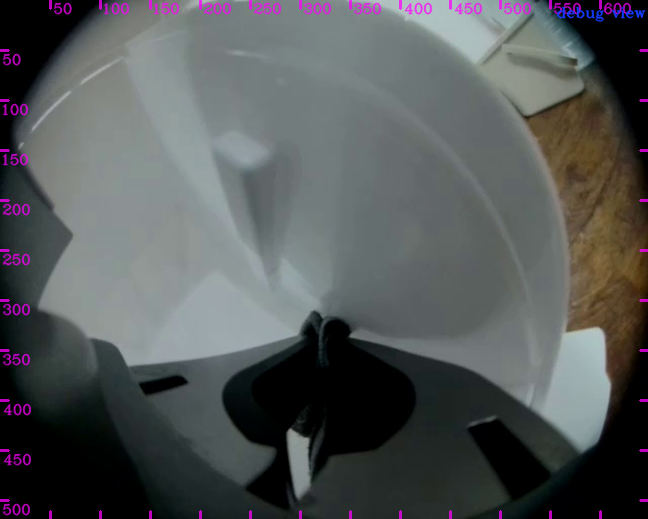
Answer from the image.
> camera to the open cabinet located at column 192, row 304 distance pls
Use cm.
12.4
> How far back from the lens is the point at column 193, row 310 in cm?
12.3
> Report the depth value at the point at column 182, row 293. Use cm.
12.3
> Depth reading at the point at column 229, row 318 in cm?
13.4
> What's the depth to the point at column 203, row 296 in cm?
13.1
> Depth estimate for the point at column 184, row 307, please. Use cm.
12.0
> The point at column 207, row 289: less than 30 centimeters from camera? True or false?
true
